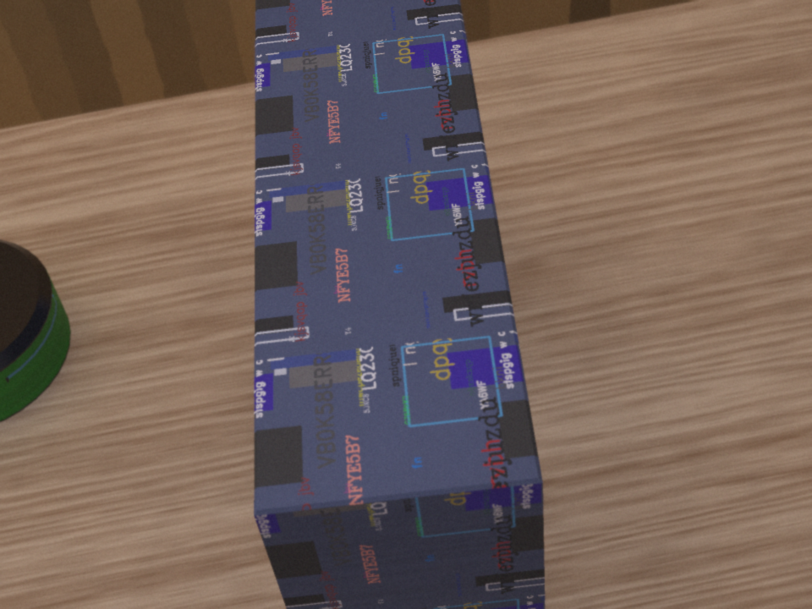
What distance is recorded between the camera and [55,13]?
77.8cm

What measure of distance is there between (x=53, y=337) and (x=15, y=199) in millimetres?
115

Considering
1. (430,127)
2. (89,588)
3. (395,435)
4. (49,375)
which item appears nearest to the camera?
(395,435)

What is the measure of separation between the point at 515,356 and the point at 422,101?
0.281 ft

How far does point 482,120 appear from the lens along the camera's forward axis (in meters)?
0.616

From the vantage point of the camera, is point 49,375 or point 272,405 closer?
point 272,405

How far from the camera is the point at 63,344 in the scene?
1.754ft

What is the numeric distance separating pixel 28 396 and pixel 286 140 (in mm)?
250

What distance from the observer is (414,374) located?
0.267m

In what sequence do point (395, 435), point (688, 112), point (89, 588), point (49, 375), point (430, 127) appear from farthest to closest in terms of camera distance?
point (688, 112) > point (49, 375) > point (89, 588) > point (430, 127) > point (395, 435)

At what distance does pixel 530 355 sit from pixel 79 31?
41.6cm

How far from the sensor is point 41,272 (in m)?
0.530

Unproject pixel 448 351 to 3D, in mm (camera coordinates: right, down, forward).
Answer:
(9, 10, 270)

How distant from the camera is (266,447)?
258mm

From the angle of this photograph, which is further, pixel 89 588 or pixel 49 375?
pixel 49 375

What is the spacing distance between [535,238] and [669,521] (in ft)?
0.494

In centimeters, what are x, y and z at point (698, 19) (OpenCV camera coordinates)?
(15.0, -14.6, 65.2)

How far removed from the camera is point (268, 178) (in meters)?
0.309

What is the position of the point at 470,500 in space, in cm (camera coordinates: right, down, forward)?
(1.3, 3.9, 25.1)

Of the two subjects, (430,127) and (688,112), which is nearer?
(430,127)

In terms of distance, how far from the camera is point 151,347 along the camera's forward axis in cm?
54.3

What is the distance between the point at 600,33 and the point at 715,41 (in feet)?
0.189

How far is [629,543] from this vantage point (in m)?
0.462
